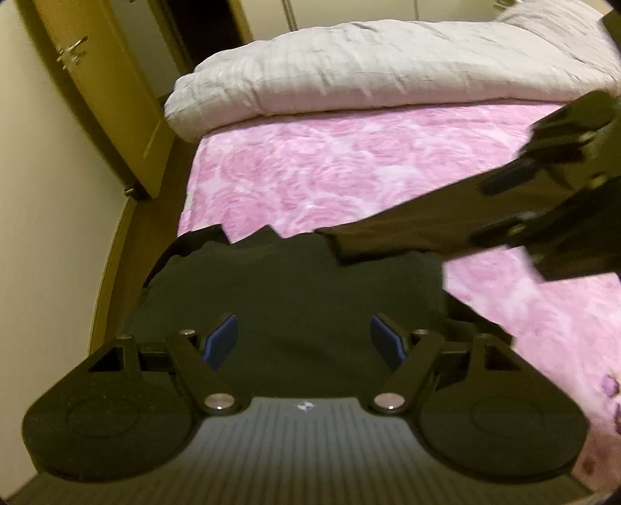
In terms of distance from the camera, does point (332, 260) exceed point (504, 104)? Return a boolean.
false
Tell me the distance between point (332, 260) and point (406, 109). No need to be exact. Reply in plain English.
About 465 mm.
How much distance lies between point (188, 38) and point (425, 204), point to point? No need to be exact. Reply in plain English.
They're about 3488 mm apart.
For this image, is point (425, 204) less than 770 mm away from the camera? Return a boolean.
true
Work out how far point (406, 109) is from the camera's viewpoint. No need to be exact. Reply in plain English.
Approximately 576 mm.
